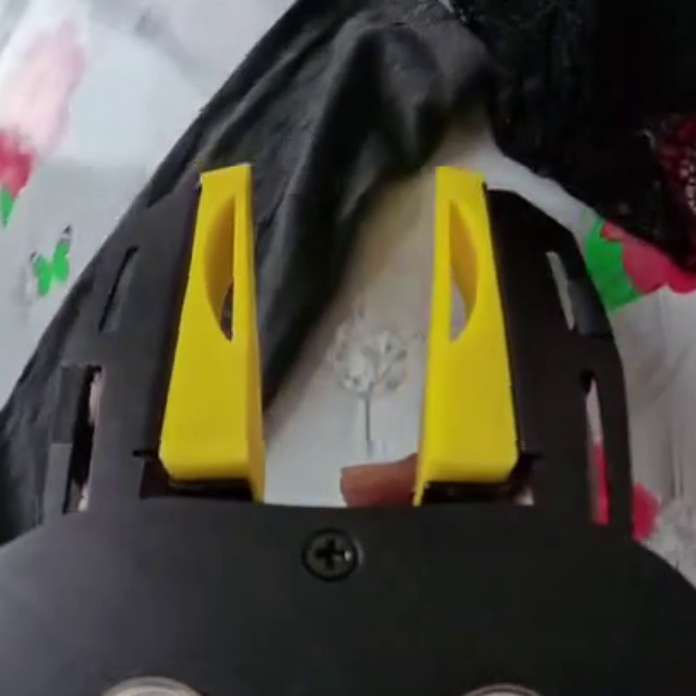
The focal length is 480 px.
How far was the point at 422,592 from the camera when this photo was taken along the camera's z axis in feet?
0.175

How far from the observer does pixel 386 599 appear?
53 mm

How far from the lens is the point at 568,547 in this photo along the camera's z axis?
2.20 inches

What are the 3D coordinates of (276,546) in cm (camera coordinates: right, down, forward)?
(-0.8, 2.3, 5.6)

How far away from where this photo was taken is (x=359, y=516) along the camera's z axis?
0.058 meters

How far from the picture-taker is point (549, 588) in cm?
5.3

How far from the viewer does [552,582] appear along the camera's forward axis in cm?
5.4

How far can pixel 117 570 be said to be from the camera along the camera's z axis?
0.053 metres

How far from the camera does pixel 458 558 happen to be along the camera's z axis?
0.055 meters

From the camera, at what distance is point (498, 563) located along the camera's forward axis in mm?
55
